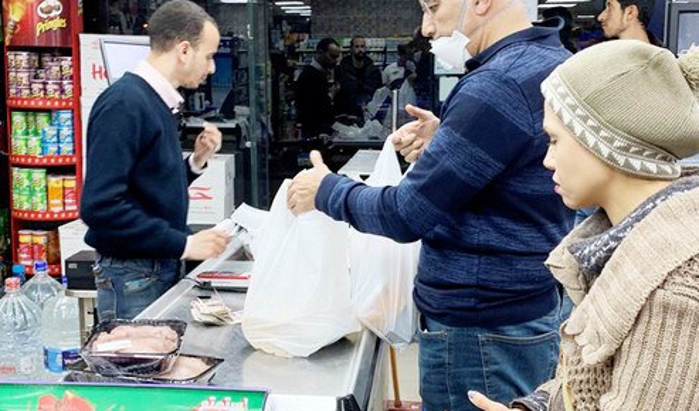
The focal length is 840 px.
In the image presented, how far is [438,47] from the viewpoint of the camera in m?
2.35

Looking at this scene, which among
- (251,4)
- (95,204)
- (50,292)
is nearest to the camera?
(95,204)

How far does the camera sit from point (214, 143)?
3.24 meters

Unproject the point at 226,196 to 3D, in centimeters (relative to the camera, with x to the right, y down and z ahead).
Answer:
(-86, -6, 581)

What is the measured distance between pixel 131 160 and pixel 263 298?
2.99 feet

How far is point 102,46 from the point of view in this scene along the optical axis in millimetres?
4748

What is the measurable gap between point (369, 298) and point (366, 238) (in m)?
0.18

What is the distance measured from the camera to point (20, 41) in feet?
17.2

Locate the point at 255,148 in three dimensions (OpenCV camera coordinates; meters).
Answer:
(-0.70, -0.43, 6.28)

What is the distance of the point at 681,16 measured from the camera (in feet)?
16.0

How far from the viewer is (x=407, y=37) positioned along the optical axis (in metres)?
7.29

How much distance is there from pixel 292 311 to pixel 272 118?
5220mm

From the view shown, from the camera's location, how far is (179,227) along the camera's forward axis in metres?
2.95

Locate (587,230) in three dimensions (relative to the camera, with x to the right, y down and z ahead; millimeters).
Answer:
(396, 41, 1390)

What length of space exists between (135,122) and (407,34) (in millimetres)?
4989

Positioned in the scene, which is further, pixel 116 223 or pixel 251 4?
pixel 251 4

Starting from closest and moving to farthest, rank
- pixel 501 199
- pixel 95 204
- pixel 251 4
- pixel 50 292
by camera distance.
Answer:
pixel 501 199, pixel 95 204, pixel 50 292, pixel 251 4

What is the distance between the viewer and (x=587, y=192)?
1.31m

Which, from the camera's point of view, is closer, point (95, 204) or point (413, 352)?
point (95, 204)

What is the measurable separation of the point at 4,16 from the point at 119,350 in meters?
4.11

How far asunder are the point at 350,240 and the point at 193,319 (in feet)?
1.60

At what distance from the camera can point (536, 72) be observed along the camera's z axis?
1.80 m

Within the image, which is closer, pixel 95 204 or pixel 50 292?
pixel 95 204
